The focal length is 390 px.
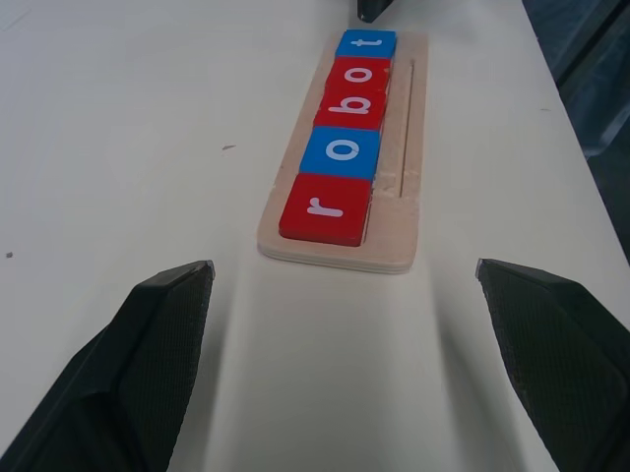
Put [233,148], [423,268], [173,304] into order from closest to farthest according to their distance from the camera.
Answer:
[173,304], [423,268], [233,148]

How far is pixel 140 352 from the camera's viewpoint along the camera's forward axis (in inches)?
2.55

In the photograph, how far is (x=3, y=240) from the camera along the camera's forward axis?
0.161 m

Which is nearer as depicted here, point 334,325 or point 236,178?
point 334,325

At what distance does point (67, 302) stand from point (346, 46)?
0.622 ft

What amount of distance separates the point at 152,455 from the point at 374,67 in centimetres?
19.8

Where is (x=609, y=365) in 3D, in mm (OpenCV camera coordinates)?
(46, 20, 60)

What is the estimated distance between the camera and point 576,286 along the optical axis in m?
0.075

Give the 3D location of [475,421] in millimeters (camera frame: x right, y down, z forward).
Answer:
(48, 56, 116)

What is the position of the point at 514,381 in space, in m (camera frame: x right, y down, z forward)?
(0.045, 0.032, 0.086)

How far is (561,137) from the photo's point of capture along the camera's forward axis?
18.8 centimetres

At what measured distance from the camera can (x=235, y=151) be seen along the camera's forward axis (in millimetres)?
190

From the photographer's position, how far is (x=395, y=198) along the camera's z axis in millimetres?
157

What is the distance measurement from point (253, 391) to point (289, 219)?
0.061 m

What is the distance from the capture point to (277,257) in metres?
0.147

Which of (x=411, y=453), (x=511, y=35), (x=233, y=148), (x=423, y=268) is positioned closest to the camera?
(x=411, y=453)

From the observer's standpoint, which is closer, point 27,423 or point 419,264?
point 27,423

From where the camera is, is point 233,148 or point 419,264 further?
point 233,148

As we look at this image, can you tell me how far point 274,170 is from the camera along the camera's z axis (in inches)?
7.08

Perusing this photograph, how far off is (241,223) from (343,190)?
0.146ft

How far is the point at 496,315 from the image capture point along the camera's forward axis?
0.310 feet

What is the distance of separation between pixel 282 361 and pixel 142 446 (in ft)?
0.225

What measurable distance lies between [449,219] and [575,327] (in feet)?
0.325
